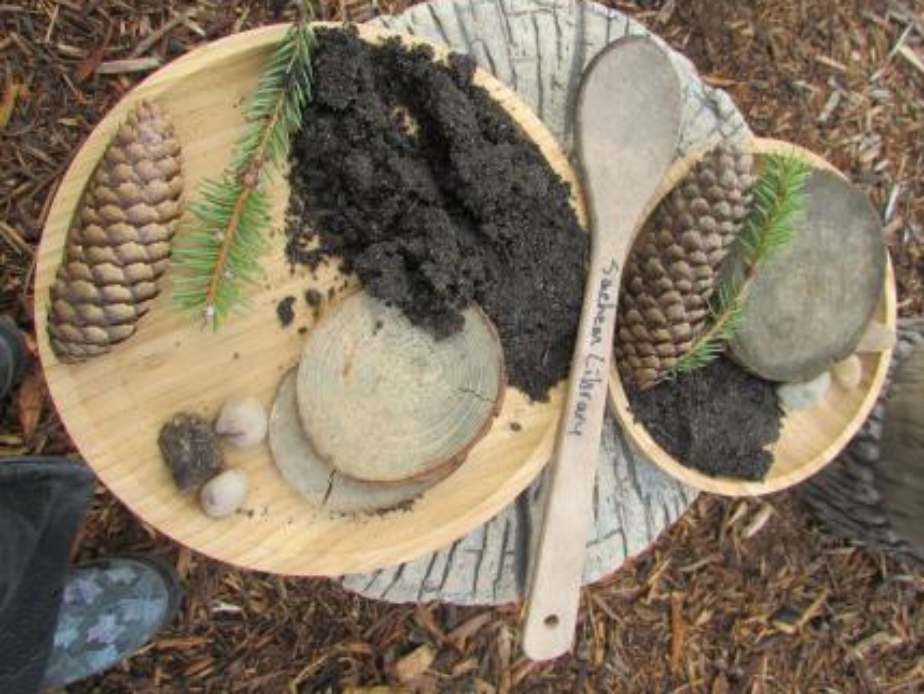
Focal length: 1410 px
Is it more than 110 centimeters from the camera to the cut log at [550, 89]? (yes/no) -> no
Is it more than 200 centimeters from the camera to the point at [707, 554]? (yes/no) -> no
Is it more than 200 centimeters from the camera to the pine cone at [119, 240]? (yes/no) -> no
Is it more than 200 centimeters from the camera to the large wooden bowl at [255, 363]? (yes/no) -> no
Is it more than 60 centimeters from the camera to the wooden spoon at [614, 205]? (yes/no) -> yes
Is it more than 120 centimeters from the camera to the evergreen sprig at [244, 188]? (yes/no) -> no
